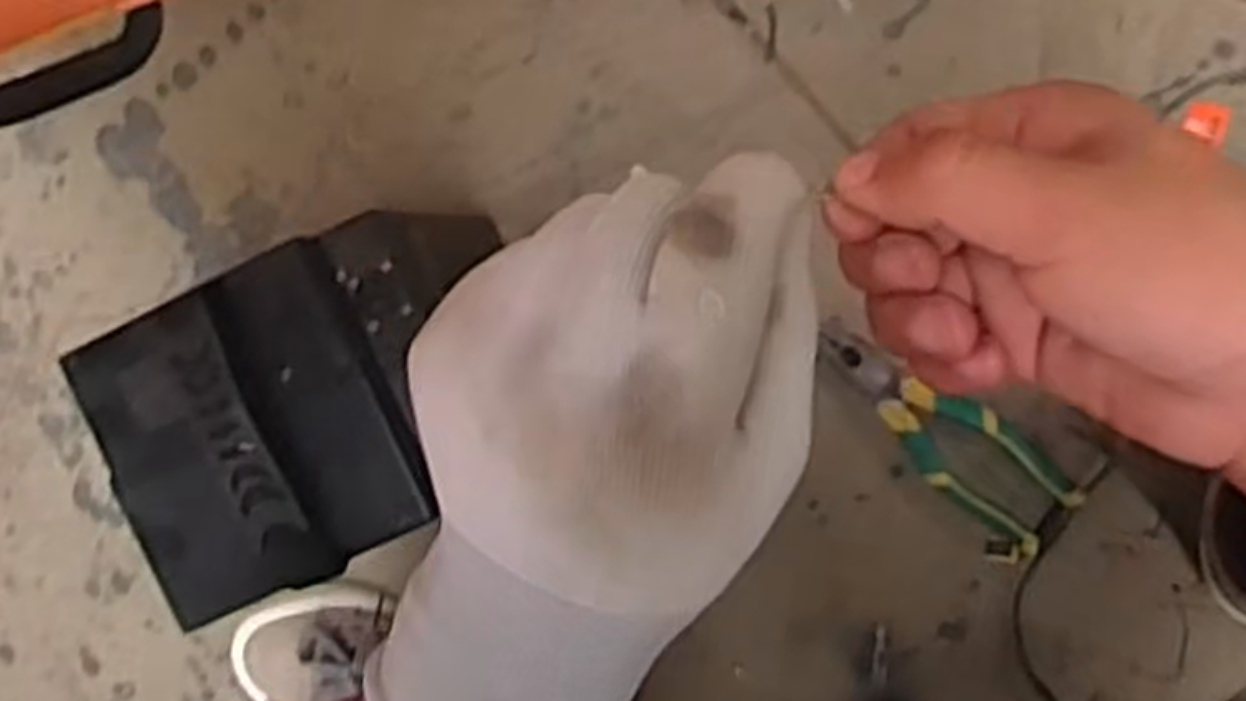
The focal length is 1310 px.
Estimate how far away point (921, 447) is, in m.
0.833
